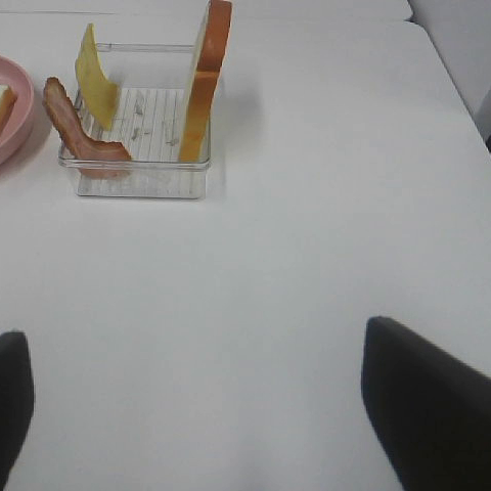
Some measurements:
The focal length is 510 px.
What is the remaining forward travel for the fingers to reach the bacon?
35.5 centimetres
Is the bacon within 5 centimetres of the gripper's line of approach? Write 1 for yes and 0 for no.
0
